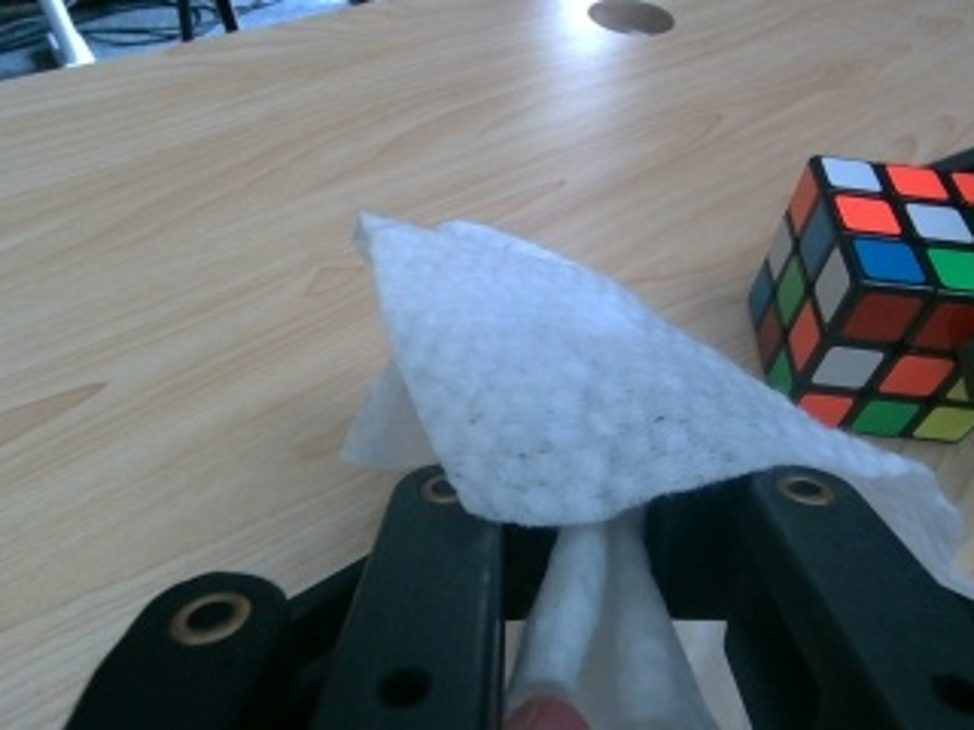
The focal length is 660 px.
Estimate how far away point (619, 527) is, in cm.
8.2
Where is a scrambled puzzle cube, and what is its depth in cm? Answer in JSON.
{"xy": [908, 266], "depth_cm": 15.6}
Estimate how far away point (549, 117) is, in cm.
29.8
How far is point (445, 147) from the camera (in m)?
0.276
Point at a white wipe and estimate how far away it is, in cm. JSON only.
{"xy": [576, 412], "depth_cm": 8.6}
